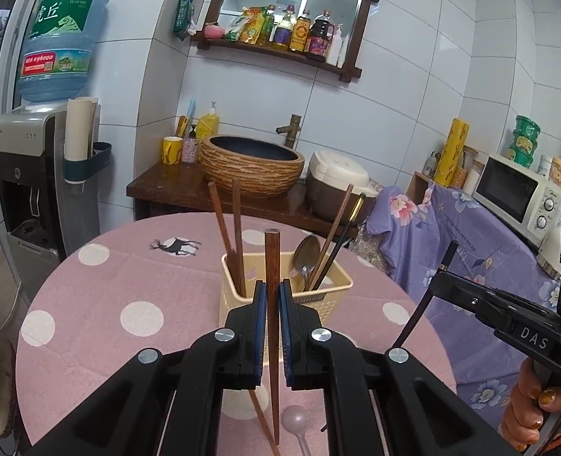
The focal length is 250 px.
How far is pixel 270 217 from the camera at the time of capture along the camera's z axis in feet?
2.510

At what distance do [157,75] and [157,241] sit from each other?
0.602m

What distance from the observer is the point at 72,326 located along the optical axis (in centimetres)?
24.7

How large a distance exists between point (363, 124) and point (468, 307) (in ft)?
3.763

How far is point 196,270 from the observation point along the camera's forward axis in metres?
0.448

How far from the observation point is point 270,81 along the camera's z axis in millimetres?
966

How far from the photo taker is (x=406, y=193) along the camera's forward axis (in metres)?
1.285

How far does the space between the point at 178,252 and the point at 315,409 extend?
0.386 metres

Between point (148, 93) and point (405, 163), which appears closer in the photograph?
point (148, 93)

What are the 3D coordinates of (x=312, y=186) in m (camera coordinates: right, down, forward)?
(0.103, -0.131, 0.778)

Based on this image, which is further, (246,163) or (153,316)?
(246,163)

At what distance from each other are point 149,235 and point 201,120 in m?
0.666

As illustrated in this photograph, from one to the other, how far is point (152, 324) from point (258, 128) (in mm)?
966

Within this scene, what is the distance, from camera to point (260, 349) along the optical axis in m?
0.075

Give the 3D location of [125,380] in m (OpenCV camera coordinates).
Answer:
(-0.044, 0.044, 0.051)

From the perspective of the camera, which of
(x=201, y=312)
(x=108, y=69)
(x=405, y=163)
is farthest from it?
(x=405, y=163)

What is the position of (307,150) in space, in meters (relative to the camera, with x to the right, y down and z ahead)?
(0.130, -0.369, 1.141)

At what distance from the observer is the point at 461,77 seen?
945 mm

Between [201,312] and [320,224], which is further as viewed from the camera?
[320,224]

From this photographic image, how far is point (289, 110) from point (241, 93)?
231 millimetres

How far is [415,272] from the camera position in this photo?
829 mm

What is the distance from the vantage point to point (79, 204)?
0.624 metres

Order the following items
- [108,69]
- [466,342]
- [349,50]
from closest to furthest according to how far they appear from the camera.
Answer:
1. [108,69]
2. [466,342]
3. [349,50]
